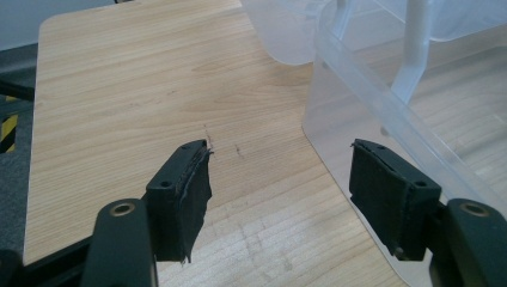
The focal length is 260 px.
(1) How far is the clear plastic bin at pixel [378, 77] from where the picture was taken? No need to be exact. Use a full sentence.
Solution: The clear plastic bin at pixel [378, 77] is at a depth of 0.13 metres.
